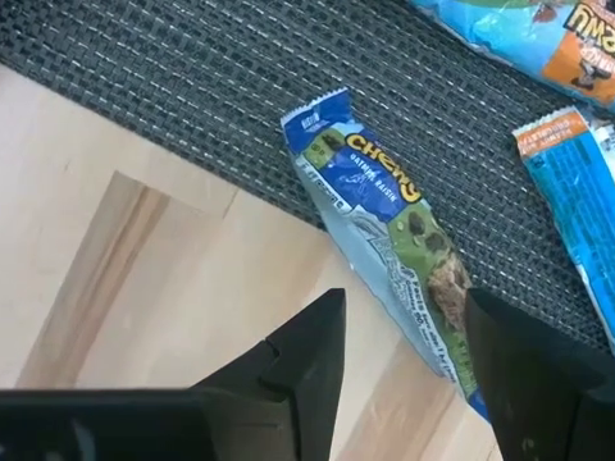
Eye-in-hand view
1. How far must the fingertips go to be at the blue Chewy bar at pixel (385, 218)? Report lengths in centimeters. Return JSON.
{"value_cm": 4.1}
